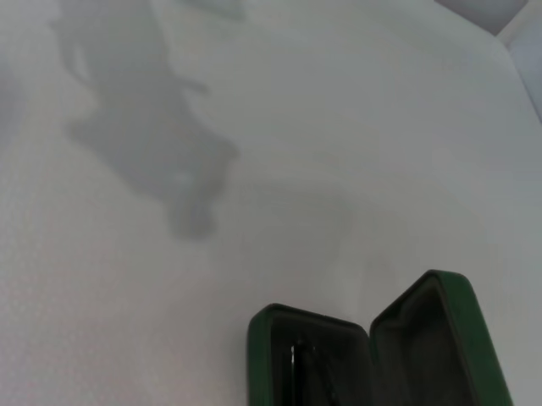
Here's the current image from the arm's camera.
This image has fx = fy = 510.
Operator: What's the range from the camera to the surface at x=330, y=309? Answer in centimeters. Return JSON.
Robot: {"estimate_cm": 29.4}
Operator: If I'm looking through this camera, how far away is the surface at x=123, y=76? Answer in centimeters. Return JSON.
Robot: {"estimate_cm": 31.5}
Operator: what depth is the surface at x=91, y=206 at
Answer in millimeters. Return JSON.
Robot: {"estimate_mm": 257}
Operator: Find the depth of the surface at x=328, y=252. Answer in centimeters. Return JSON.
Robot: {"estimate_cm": 31.7}
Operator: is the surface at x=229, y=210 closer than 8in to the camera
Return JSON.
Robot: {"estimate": false}
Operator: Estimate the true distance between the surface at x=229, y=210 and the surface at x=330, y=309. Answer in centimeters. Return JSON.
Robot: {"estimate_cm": 8.2}
